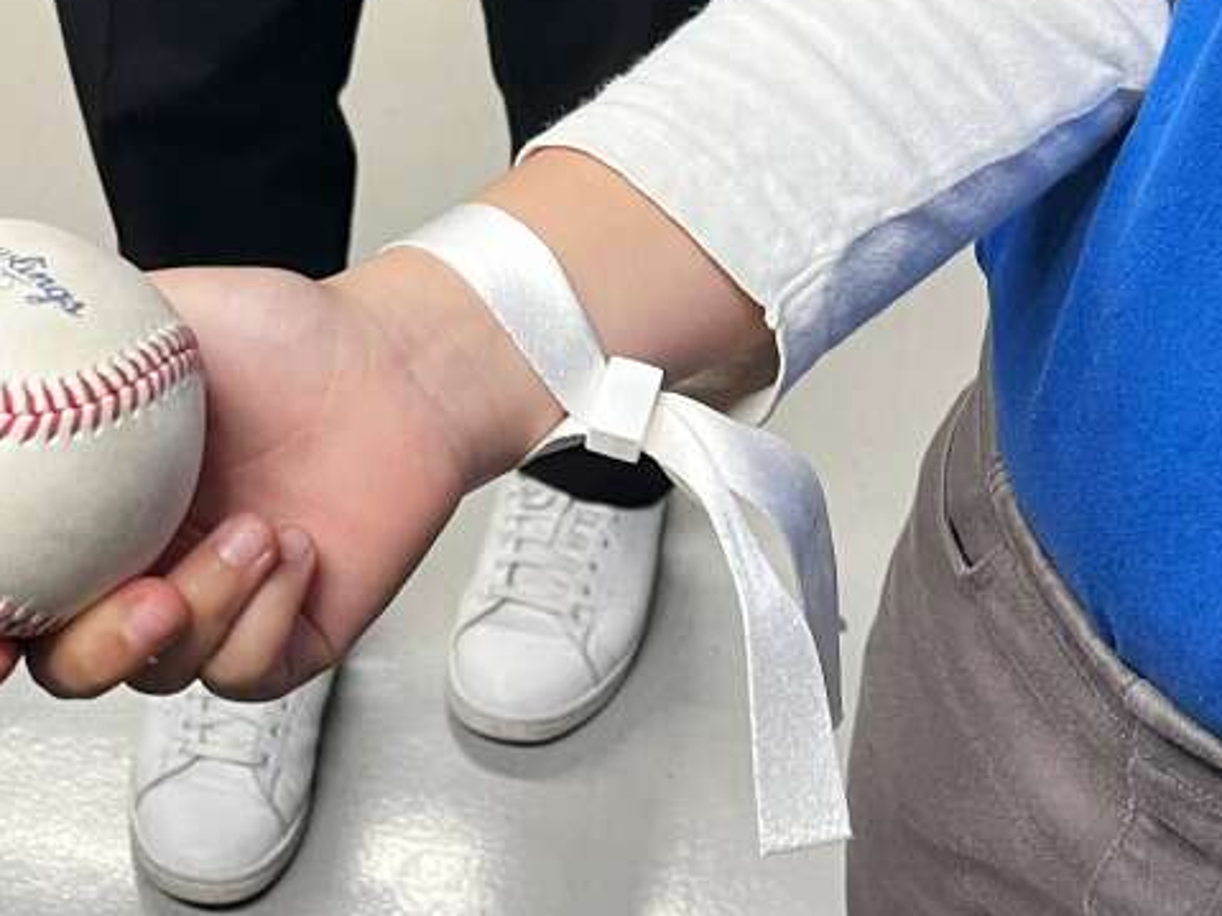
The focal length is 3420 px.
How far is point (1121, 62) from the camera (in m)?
0.59
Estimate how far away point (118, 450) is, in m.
0.61
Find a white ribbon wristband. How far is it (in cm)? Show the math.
Position in the image: (715, 480)
Endpoints: (491, 205), (845, 835)
Size in the image = √((845 − 491)² + (835 − 205)²) = 723 px
Real size ≈ 12.6 cm
Depth = focal length × real size ÷ size in the image = 3420 × 12.6 ÷ 723 = 59.6 cm
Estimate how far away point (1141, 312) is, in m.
0.58
